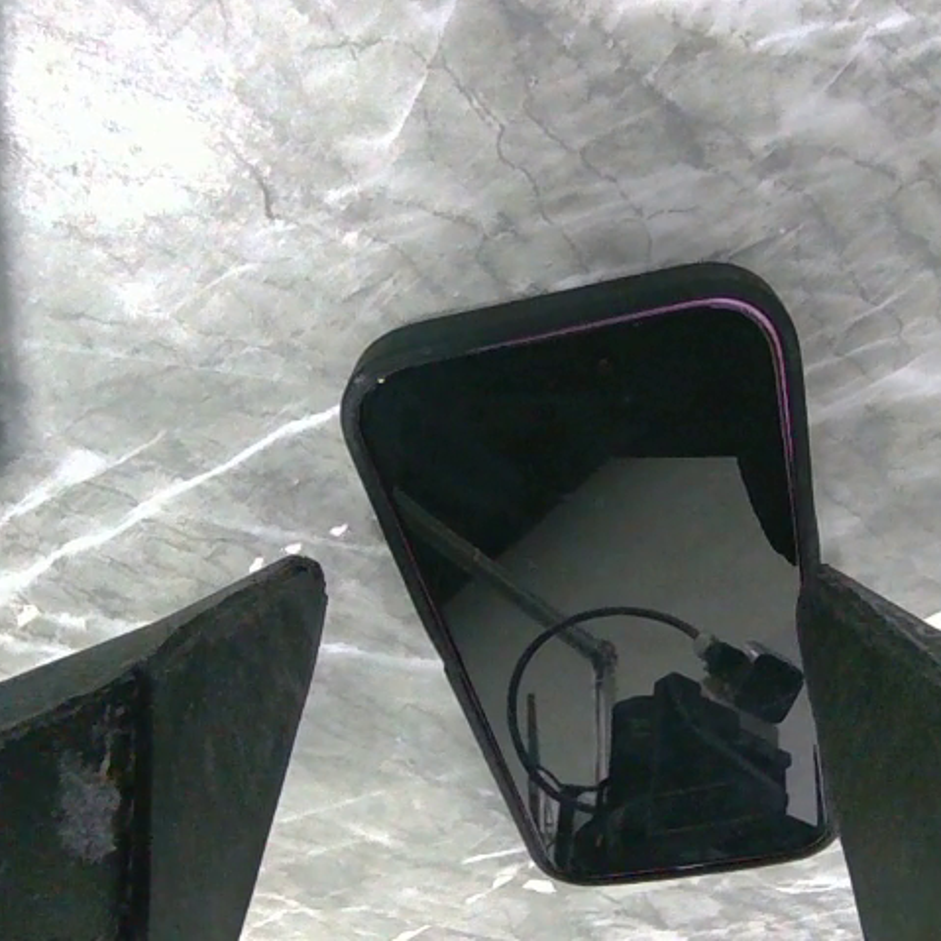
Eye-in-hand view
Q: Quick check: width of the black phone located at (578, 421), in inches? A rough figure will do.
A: 3 inches
